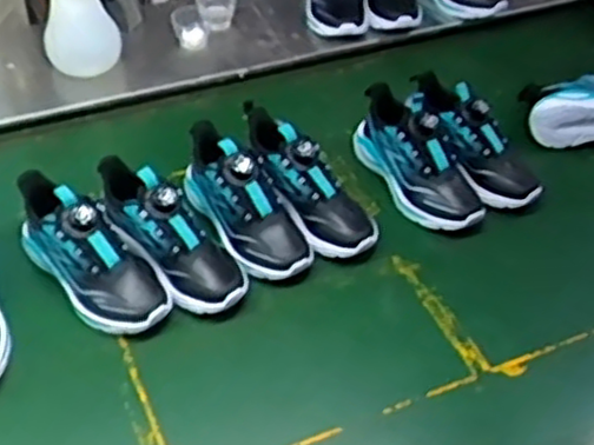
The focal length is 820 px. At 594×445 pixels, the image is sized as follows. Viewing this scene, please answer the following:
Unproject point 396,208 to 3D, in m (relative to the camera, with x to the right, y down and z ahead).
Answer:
(0.131, -0.018, 1.075)

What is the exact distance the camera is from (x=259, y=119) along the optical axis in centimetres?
105.9

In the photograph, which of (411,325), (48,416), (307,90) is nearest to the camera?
(48,416)

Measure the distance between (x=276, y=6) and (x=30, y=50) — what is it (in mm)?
422

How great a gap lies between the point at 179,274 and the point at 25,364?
194 mm

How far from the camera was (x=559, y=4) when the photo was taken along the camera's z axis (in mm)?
1355

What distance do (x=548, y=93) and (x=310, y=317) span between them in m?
0.50

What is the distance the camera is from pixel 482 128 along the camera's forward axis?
3.512 ft

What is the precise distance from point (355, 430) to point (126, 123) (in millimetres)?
578

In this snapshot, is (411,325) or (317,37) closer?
(411,325)

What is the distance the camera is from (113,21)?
121.7 centimetres

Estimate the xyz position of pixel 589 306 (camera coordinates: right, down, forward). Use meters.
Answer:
(0.378, 0.109, 1.048)

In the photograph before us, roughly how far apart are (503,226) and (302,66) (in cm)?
41.0

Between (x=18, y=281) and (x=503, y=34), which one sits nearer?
(x=18, y=281)

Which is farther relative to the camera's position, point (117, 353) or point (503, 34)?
point (503, 34)

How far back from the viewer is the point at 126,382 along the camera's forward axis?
0.90m

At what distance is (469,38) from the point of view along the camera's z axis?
4.434 ft

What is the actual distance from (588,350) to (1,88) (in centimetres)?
101.0

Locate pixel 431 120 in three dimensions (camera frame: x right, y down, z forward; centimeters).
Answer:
(17.4, -13.1, 105.1)

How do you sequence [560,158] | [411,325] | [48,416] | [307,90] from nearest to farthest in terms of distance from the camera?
[48,416], [411,325], [560,158], [307,90]

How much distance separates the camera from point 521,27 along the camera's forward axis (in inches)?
52.87

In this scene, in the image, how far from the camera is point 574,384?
90.8 centimetres

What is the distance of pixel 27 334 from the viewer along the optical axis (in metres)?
0.94
